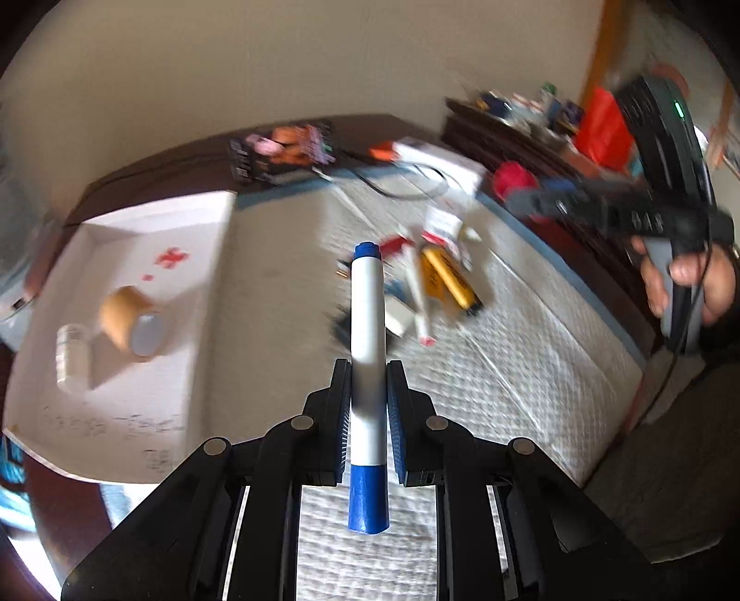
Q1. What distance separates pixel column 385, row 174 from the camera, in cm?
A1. 42.0 centimetres

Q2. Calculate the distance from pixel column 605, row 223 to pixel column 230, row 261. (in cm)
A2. 31.2 centimetres

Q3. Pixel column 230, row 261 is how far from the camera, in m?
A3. 0.270 metres

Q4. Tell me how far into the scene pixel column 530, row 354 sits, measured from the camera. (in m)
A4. 0.237 metres

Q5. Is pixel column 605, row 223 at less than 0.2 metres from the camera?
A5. Yes

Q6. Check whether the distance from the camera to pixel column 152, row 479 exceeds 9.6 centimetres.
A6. Yes

